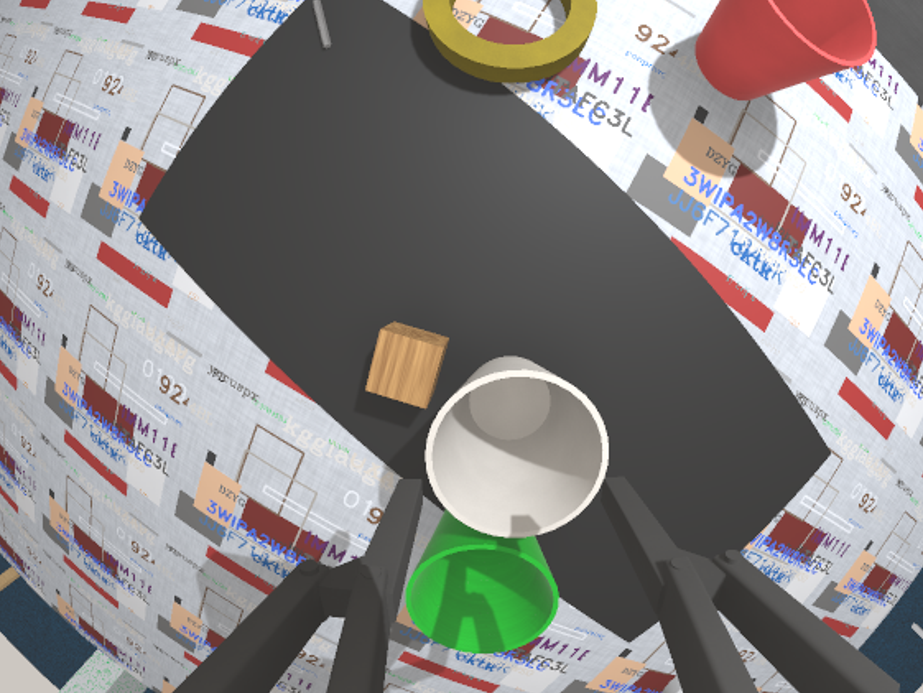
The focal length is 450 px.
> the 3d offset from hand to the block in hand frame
left 0.051m / up 0.020m / forward 0.109m
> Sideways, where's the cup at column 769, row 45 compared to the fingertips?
right 0.141m
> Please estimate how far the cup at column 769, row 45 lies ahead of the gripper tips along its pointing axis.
0.058m
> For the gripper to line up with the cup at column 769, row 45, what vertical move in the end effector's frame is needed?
up 0.201m
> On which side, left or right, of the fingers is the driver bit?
left
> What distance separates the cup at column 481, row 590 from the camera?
0.274m
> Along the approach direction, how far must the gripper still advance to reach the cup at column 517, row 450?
0.126m
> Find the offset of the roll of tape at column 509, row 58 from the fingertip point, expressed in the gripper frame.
right 0.006m / up 0.200m / forward 0.122m
